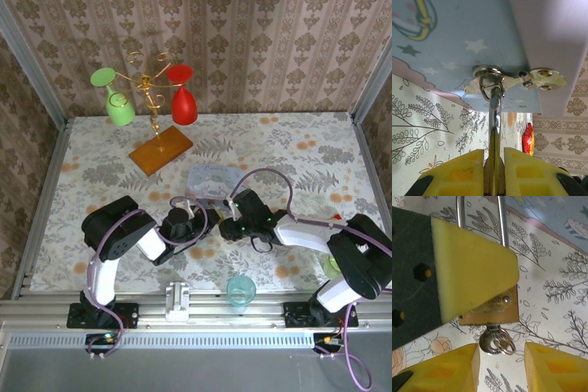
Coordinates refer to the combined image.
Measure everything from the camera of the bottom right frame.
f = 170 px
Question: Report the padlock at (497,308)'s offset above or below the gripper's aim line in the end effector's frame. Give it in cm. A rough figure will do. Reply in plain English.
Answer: According to the wrist camera, the padlock at (497,308) sits relative to the claw's center line at 3 cm up.

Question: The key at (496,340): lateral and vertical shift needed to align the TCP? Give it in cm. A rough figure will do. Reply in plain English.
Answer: In the wrist camera view, aligning the jaws with the key at (496,340) takes a move of 0 cm to the left and 1 cm up.

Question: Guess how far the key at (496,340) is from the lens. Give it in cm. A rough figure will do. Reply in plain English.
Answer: The scene depth at the key at (496,340) is 9 cm.

